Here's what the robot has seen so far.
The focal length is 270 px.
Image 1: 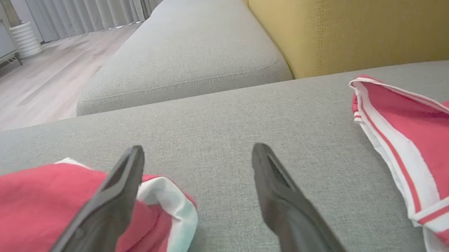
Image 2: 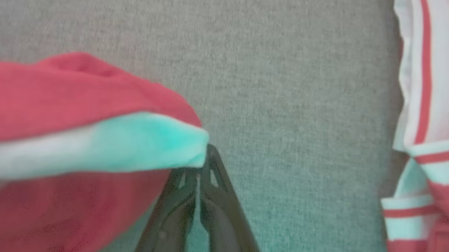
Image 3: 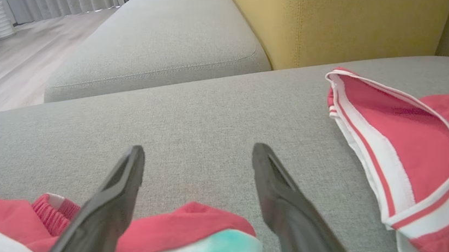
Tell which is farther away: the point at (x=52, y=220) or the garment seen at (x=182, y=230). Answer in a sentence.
It's the point at (x=52, y=220).
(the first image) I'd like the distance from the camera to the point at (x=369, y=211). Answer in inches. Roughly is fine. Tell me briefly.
9 in or so.
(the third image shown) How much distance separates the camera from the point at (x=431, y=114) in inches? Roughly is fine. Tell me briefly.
Somewhere near 10 in.
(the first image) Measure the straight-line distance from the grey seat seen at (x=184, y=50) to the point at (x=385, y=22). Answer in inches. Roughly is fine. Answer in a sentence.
The distance is about 18 in.
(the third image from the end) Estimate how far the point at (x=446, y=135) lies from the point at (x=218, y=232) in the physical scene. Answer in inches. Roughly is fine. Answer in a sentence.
I'd say 8 in.
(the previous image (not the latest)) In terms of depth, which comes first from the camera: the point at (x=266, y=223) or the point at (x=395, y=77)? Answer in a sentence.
The point at (x=266, y=223) is closest.
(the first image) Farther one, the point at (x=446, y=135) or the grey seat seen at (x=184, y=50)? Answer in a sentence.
The grey seat seen at (x=184, y=50) is deeper.
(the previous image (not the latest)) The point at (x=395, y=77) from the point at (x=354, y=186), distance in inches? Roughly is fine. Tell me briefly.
roughly 3 in
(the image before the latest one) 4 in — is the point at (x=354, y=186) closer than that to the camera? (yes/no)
No
